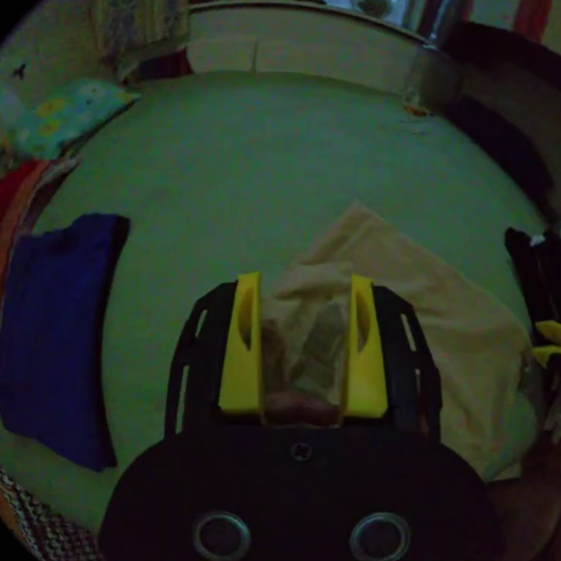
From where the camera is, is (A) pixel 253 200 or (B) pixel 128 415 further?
(A) pixel 253 200

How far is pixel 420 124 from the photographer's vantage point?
984 millimetres

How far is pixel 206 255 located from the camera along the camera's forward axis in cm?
40.6

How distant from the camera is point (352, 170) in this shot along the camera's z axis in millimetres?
578

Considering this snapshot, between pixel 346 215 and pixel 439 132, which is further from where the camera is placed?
pixel 439 132

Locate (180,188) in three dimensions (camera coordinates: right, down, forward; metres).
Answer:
(-0.257, -0.233, 0.496)

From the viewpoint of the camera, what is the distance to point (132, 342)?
32.1 cm

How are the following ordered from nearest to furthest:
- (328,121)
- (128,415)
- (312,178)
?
(128,415)
(312,178)
(328,121)

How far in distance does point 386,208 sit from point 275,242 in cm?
31.0

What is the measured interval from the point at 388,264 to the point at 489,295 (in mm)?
317

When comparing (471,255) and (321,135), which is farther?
(321,135)

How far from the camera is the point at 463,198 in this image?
594mm

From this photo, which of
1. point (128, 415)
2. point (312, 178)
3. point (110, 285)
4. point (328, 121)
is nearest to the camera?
point (128, 415)

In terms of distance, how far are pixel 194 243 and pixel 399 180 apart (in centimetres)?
62.2

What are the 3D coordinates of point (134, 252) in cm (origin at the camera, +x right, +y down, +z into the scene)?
(-31.0, -6.2, 40.3)

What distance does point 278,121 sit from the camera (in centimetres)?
71.8

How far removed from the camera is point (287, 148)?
61.2 cm

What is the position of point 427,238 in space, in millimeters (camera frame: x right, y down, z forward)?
(368, -112, 462)

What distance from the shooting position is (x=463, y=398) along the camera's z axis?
0.28 meters

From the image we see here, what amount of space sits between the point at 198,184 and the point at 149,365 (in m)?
0.43

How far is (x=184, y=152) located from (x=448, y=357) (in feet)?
2.85

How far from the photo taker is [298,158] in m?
0.58

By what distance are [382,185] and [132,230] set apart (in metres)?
0.66
